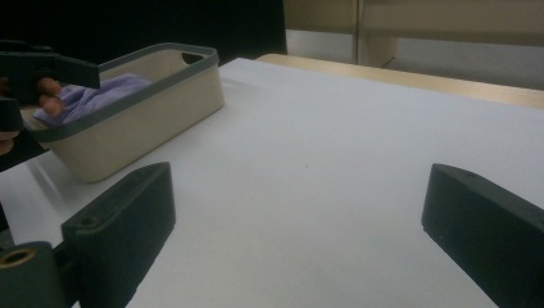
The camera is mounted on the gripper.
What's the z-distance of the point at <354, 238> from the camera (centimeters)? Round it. Roughly 24 centimeters from the viewpoint.
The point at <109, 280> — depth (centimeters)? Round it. It's about 6 centimeters away.
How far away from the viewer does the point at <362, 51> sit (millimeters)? I'd say 1786 millimeters.
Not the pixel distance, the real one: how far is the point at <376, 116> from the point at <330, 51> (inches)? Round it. It's about 90 inches.
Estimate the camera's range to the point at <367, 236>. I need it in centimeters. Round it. It's roughly 24 centimeters from the lens.
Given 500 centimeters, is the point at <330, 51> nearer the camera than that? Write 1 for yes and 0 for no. 1
